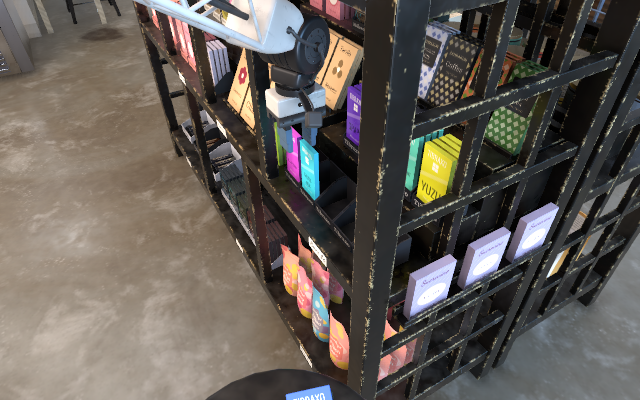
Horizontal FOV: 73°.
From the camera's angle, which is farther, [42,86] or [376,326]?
[42,86]

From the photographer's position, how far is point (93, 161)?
7.460 ft

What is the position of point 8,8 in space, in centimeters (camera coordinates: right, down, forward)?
(-210.0, -129.1, 293.9)

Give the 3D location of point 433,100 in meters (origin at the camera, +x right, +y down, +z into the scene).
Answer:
(0.233, -0.205, 0.897)

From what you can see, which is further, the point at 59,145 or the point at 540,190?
the point at 59,145

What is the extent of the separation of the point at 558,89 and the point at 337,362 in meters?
0.877

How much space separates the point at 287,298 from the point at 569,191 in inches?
34.14

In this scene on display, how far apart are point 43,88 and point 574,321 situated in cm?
330.1

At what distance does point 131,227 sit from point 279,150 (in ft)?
3.802

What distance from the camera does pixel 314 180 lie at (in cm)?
88.1

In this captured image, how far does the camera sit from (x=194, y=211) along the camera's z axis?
77.28 inches

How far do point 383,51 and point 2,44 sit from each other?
3444 mm

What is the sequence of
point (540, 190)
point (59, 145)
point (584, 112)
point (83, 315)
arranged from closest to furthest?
point (584, 112), point (540, 190), point (83, 315), point (59, 145)

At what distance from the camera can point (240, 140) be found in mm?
1134

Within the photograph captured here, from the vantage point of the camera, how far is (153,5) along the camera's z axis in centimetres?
52.5

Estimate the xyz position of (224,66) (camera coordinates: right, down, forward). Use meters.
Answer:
(-0.285, -0.398, 1.299)

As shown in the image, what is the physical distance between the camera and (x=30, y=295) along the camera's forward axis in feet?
5.325

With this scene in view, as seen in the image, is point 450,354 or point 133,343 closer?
point 450,354

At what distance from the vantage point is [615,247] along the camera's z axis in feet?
4.320

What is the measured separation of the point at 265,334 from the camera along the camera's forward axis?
4.858 ft

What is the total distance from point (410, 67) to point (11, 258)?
6.272 ft

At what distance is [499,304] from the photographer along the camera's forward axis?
1.130 meters

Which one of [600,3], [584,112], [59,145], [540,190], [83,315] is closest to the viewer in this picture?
[584,112]
